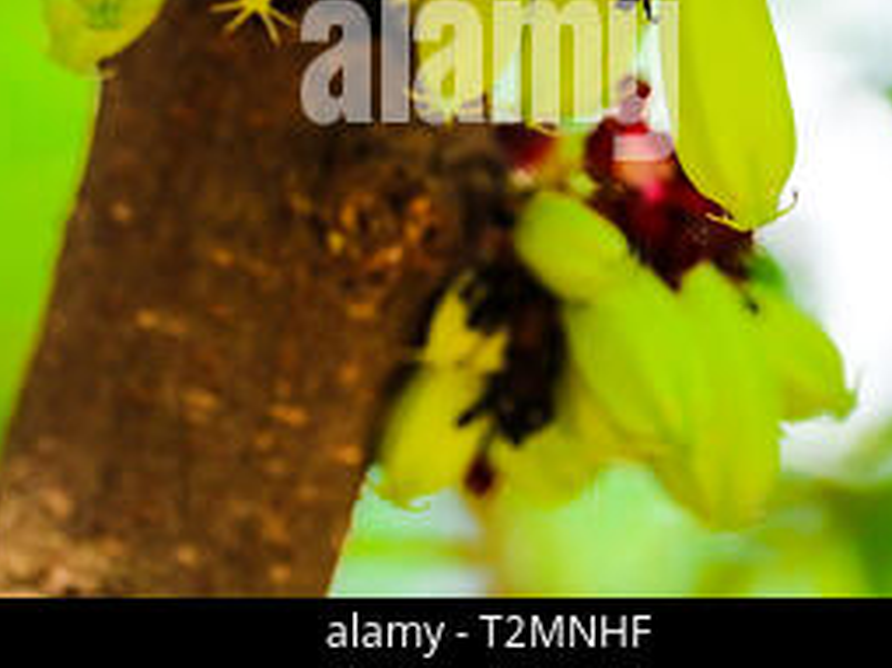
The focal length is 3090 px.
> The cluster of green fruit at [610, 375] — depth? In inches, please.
16.8in
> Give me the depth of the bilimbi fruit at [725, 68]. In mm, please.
363mm
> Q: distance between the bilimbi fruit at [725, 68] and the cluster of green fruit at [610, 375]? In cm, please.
7.7cm
